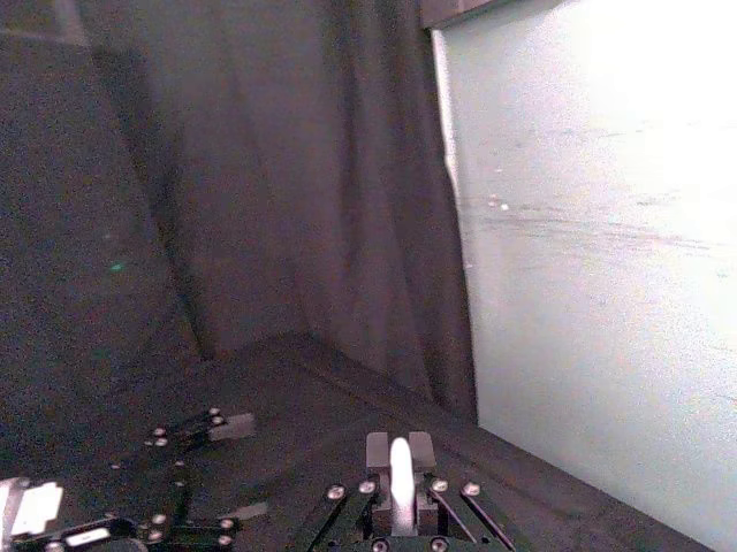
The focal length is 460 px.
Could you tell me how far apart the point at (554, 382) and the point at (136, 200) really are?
0.731 m

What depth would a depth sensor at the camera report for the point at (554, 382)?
0.771 m

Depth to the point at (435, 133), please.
0.772 m

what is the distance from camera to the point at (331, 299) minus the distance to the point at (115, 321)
0.158 m

